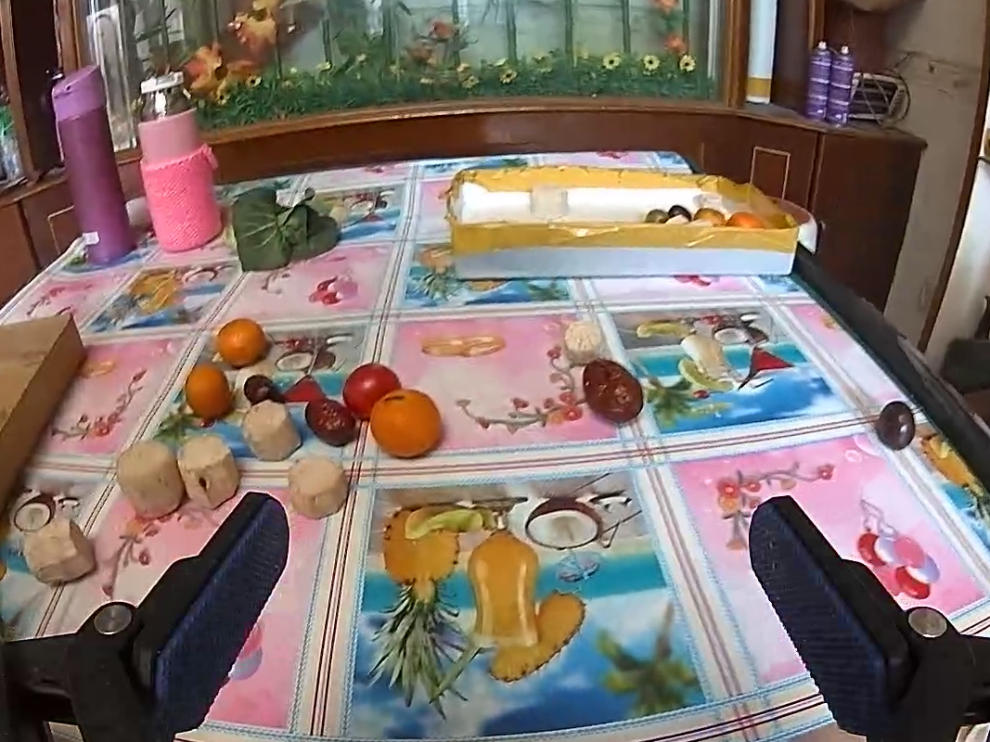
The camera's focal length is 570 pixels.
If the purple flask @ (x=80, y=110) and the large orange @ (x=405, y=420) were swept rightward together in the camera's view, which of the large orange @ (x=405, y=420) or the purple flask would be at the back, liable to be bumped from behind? the purple flask
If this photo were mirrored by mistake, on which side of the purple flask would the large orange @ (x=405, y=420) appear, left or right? left
